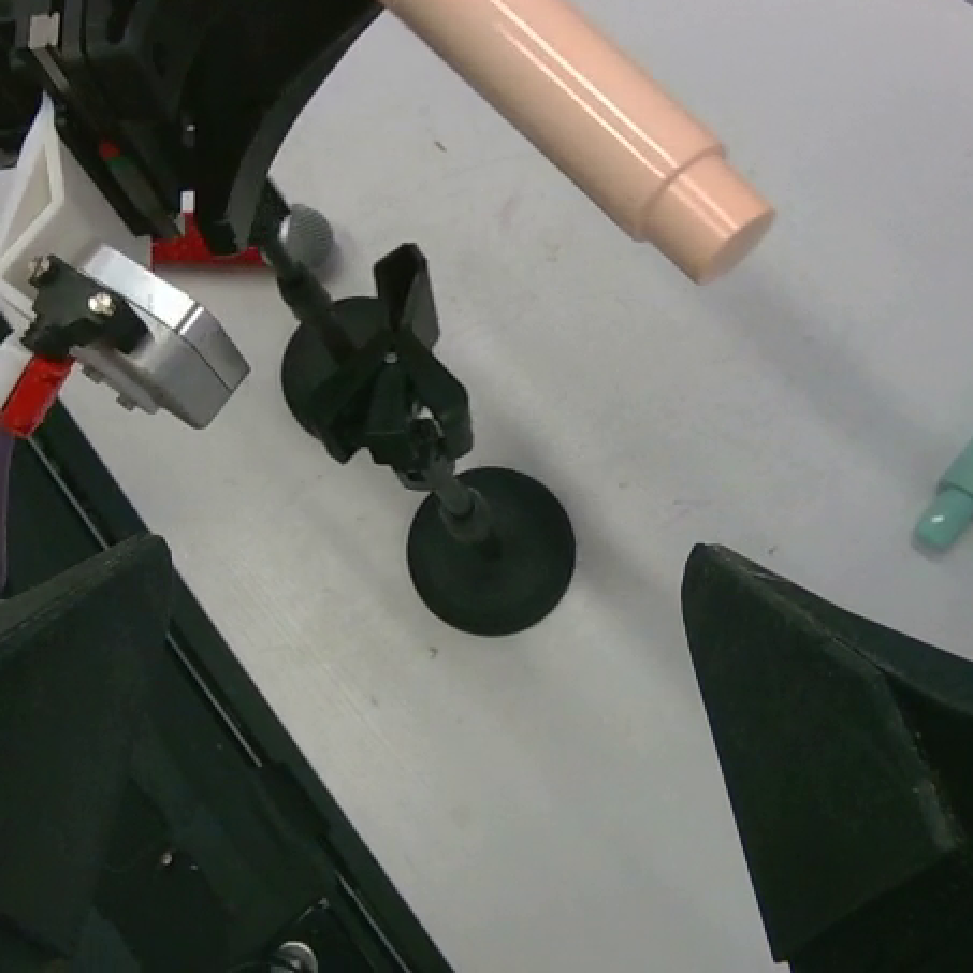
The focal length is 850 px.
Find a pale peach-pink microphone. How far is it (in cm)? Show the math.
Location: (654, 168)
Endpoints: (513, 121), (596, 31)
Size in pixels = sqrt((596 - 513)^2 + (121 - 31)^2) = 122 px
Actual size: about 2.9 cm
Distance from the camera = focal length * actual size / size in pixels = 850 * 2.9 / 122 = 20.2 cm
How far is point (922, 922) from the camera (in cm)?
7.8
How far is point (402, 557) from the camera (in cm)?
56.7
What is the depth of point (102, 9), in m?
0.187
